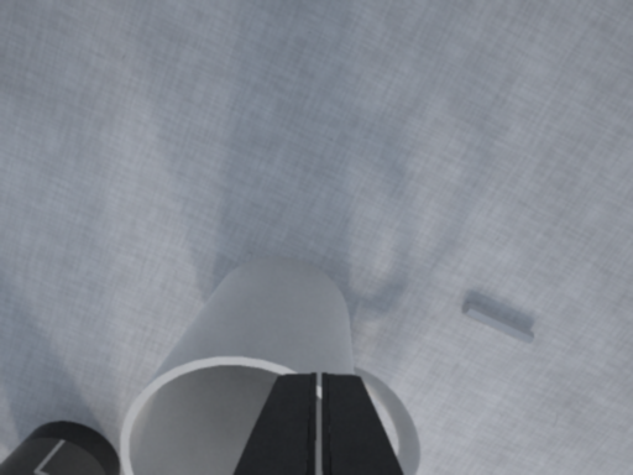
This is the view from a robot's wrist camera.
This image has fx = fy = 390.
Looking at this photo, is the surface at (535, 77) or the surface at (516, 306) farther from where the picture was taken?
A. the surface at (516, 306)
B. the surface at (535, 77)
A
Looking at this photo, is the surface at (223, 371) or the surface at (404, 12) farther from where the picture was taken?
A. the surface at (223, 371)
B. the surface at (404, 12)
A
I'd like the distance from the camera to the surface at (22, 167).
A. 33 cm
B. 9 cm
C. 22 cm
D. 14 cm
C
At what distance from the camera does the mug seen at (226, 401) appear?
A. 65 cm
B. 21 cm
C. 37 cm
B
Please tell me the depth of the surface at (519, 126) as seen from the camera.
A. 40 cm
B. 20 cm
B
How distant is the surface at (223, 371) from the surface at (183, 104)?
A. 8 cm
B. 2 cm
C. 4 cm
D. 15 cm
D
